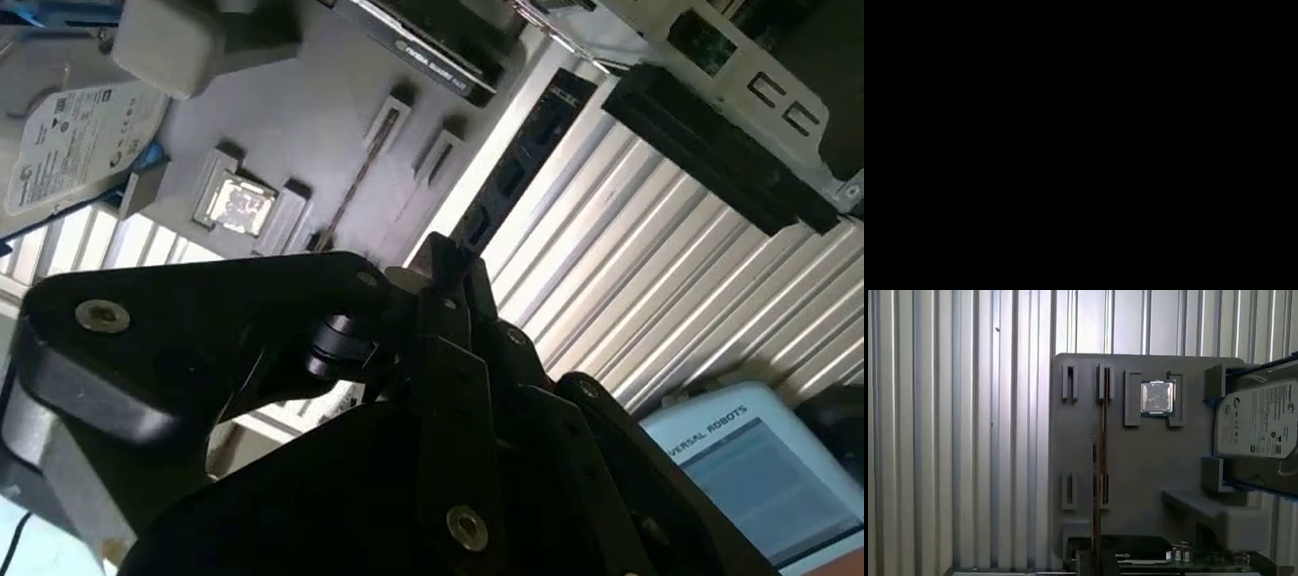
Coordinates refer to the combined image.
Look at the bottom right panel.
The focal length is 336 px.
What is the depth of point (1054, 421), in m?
0.344
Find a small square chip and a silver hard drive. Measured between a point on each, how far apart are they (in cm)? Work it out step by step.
Small square chip: at (1157, 397), depth ≈ 34.1 cm
Silver hard drive: at (1270, 424), depth ≈ 26.5 cm
Difference in the image plane ≈ 7.9 cm
Depth difference = 34.1 − 26.5 = 7.6 cm
Total distance = √(difference in the image plane² + depth difference²) = √(7.9² + 7.6²) = 11.0 cm
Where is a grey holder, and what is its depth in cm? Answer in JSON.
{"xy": [1138, 470], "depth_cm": 35.3}
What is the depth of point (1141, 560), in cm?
28.5
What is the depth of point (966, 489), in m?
0.351
